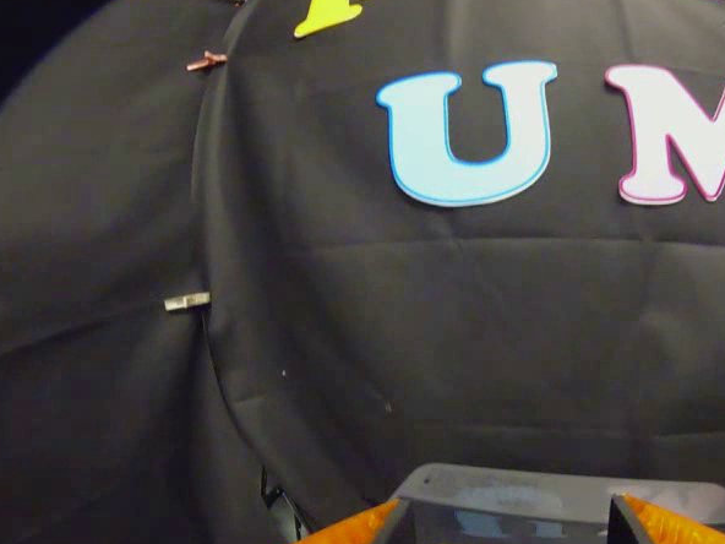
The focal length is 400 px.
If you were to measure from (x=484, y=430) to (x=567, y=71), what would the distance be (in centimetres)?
71.2

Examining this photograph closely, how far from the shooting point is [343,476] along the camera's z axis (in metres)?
0.783

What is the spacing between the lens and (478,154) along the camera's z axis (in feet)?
1.958

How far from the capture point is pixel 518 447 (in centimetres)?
56.5

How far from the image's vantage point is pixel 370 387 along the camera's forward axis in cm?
70.5

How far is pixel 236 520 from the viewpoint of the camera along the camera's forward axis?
0.878m

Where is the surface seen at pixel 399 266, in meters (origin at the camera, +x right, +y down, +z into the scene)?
(0.061, -0.010, 0.661)

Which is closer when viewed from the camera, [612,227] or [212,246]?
[612,227]

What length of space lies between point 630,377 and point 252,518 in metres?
1.030

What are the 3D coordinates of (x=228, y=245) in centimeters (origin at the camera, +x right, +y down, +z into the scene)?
(-30.8, -7.8, 87.9)

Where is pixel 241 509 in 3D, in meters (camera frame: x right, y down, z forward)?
(-0.399, 0.679, 0.891)

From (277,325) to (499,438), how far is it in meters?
0.511

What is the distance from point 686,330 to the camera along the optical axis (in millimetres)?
441

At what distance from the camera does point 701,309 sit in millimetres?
431

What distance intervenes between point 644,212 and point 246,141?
0.812 m

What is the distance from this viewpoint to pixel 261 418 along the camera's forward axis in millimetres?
858

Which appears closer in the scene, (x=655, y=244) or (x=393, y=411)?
(x=655, y=244)

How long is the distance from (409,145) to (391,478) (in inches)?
28.08

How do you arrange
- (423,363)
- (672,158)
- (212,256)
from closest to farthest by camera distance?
(672,158) < (423,363) < (212,256)

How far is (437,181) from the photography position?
2.055 ft

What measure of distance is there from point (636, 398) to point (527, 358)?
0.192m

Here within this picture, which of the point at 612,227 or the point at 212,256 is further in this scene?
the point at 212,256

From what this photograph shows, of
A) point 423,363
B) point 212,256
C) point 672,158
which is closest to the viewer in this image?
point 672,158
